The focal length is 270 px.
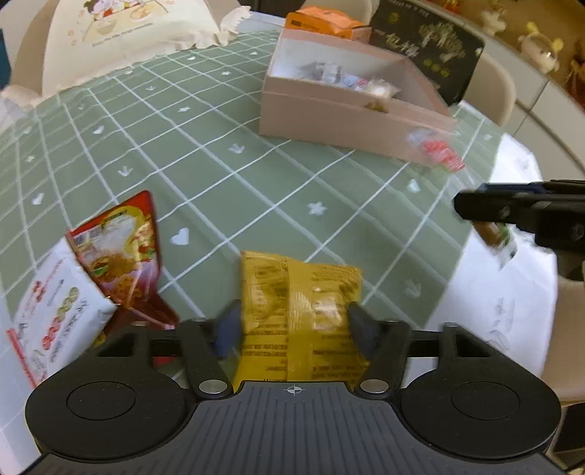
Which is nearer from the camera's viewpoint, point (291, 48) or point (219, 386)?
point (219, 386)

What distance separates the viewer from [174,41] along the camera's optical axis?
14.32 inches

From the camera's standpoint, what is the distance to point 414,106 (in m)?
0.217

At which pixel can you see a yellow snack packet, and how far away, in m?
[304, 311], 0.133 m

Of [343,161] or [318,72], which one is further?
[318,72]

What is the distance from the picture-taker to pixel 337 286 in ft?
0.478

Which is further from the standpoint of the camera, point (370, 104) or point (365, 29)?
point (365, 29)

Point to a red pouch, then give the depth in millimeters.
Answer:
(124, 252), 156 millimeters

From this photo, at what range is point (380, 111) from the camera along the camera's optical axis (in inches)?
8.82

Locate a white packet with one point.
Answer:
(55,311)

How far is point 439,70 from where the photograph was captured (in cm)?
36.8

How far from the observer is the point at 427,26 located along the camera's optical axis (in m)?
0.334

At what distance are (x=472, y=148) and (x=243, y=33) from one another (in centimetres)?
49.8

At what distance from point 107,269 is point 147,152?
0.134 meters

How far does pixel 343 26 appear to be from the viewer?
0.379 m

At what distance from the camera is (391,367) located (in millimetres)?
67

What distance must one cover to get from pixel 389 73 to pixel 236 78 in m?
0.231

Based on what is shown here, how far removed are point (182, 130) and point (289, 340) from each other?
23.1 centimetres

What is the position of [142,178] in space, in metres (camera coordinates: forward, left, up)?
(0.210, 0.131, 0.055)

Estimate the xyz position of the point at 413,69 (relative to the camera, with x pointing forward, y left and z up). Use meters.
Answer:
(0.303, -0.171, 0.243)
